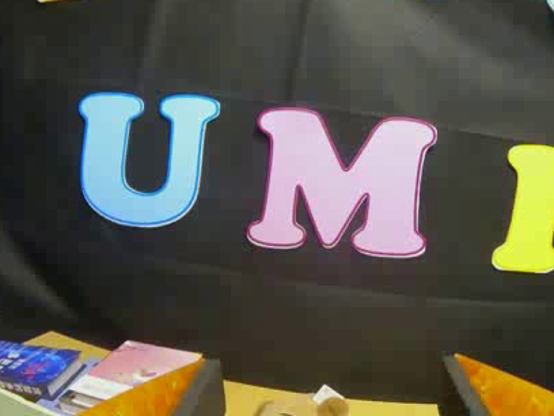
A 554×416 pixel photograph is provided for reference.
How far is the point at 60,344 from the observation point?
1.006 meters

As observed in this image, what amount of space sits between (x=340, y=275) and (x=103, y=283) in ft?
1.821

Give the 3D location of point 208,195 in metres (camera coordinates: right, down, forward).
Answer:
(-0.144, -0.030, 0.921)

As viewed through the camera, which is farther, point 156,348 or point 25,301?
point 25,301

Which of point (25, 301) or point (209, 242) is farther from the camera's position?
point (25, 301)

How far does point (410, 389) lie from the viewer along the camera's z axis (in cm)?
87.2

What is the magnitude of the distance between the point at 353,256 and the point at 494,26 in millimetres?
641

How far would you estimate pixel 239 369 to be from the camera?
0.944m

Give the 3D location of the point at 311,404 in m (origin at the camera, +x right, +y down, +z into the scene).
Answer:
(0.047, 0.384, 0.691)

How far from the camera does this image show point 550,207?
80.3cm

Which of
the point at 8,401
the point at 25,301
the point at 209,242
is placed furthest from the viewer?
the point at 25,301

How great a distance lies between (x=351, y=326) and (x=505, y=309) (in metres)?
0.332

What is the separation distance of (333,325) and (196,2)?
2.834ft

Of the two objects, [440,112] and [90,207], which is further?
[90,207]

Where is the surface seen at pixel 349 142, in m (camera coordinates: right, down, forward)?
(0.141, -0.149, 0.860)

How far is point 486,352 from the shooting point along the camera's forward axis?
0.841 metres

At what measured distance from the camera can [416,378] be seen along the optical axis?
86.9cm

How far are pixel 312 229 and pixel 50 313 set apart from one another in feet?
2.514

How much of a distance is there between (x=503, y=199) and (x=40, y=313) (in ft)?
3.902

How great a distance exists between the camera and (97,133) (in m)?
0.959

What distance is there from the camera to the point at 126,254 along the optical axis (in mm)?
974

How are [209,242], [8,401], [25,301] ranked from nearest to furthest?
[8,401], [209,242], [25,301]

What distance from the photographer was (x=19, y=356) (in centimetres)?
73.9
